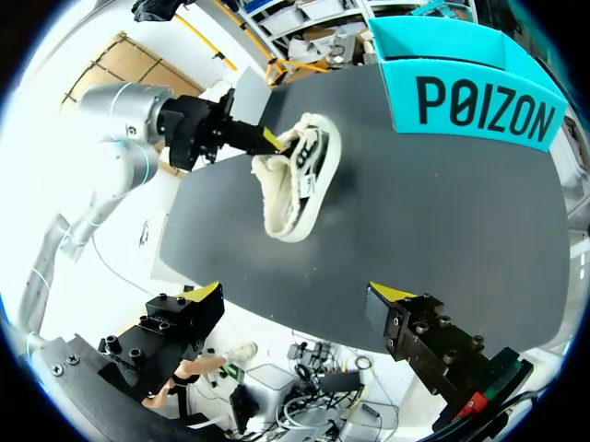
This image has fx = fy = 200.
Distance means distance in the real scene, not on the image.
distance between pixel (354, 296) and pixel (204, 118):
12.6 in
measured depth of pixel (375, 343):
8.7 in
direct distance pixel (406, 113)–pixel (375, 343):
14.3 in
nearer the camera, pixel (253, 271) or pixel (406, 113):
pixel (406, 113)
